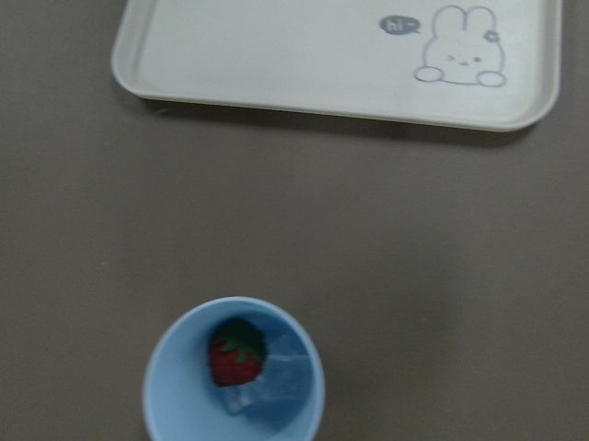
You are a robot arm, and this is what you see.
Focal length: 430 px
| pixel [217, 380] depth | 22.7cm |
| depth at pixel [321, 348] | 26.0cm |
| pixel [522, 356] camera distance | 24.7cm |
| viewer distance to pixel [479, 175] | 27.4cm |
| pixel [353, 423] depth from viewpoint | 24.8cm |
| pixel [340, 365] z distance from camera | 25.6cm |
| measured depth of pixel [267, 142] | 29.5cm |
